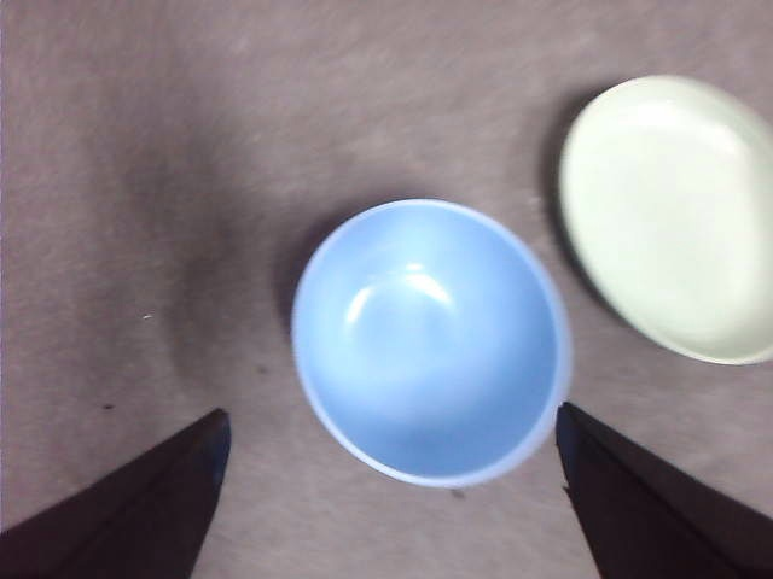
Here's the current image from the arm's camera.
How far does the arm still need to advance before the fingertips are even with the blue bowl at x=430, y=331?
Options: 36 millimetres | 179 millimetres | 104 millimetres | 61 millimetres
179 millimetres
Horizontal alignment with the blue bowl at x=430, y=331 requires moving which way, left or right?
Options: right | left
right
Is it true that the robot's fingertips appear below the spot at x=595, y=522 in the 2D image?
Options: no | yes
no
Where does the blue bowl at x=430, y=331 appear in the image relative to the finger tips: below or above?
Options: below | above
above
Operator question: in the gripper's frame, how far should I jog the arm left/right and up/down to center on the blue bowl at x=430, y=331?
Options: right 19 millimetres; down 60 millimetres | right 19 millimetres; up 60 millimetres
right 19 millimetres; down 60 millimetres
